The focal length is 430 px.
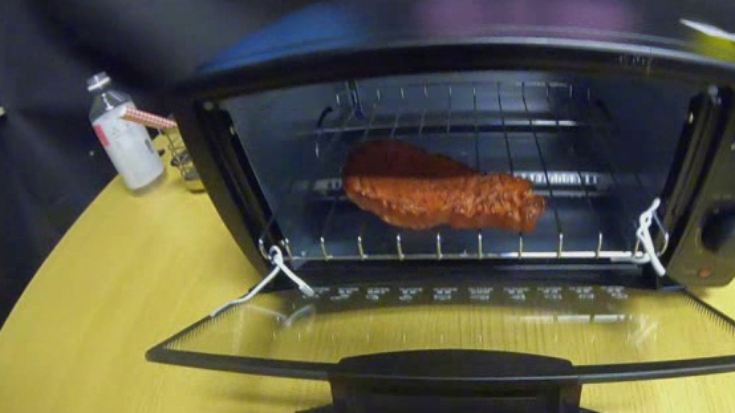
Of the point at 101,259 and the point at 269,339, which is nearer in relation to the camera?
the point at 269,339

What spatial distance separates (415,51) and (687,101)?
13.5 cm

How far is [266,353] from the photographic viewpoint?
26.5cm

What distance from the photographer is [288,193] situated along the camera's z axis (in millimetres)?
303

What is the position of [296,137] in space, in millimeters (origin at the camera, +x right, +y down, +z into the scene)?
(-53, -59, 317)

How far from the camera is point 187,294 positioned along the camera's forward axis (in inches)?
13.32

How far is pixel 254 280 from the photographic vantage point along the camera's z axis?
1.083ft

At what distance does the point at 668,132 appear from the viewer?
19.5 cm

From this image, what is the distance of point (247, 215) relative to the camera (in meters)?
0.27

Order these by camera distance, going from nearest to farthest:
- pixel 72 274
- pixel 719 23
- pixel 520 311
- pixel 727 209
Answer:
pixel 727 209, pixel 520 311, pixel 72 274, pixel 719 23

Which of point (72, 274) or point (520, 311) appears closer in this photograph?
point (520, 311)

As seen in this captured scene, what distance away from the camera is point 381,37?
185 millimetres

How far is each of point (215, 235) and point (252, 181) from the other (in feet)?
0.54

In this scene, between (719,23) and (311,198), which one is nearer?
(311,198)

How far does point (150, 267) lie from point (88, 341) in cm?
10.4

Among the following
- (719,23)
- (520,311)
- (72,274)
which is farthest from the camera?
(719,23)

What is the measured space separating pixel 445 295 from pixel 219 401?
0.17 metres

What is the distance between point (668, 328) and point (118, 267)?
19.27 inches

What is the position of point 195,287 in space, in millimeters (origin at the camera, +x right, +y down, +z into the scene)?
(-147, 71, 342)

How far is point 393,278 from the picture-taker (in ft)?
0.95

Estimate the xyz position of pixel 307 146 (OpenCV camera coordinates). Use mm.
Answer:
(-47, -54, 334)

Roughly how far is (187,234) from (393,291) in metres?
0.24

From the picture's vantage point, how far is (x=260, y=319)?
293mm
